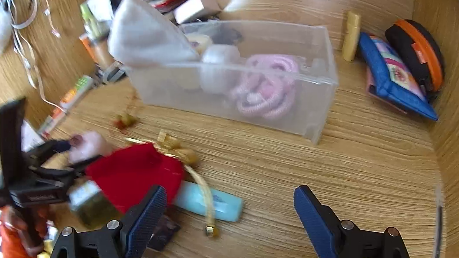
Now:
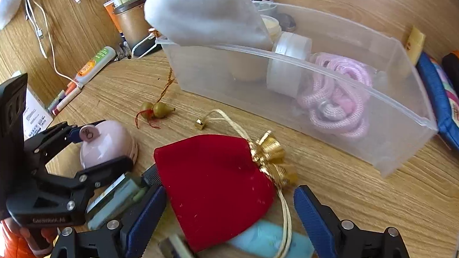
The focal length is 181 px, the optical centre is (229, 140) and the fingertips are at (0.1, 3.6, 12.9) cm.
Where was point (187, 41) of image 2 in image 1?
[137, 65]
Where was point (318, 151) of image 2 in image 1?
[247, 132]
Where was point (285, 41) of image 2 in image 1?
[209, 51]
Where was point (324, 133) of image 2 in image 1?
[249, 116]
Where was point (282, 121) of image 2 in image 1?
[218, 114]
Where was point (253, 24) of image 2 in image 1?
[180, 45]
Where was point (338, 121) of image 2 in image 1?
[258, 104]
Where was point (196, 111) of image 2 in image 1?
[154, 118]
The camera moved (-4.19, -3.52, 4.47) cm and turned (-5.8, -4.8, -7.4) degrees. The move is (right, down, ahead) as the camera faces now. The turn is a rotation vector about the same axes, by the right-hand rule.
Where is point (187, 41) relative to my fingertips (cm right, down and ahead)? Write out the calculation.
Same point in image 1: (137, 65)
Lens distortion: too large to triangulate
Depth ≈ 11.8 cm
Right of the camera ≈ -3.1 cm
Down from the camera ≈ -7.4 cm
Offset = (right, down, depth) − fingertips = (-3.1, -7.4, 11.8) − (0.1, 3.6, 12.9) = (-3.2, -11.0, -1.1) cm
Would the fingertips close on that exact spot? no
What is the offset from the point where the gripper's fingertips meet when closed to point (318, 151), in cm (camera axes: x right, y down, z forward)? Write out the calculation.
Same point in image 1: (247, 132)
Lens distortion: too large to triangulate
Depth ≈ 14.8 cm
Right of the camera ≈ 8.0 cm
Down from the camera ≈ 1.0 cm
Offset = (right, down, depth) − fingertips = (8.0, 1.0, 14.8) − (0.1, 3.6, 12.9) = (7.9, -2.6, 1.9) cm
Would the fingertips close on that exact spot? no
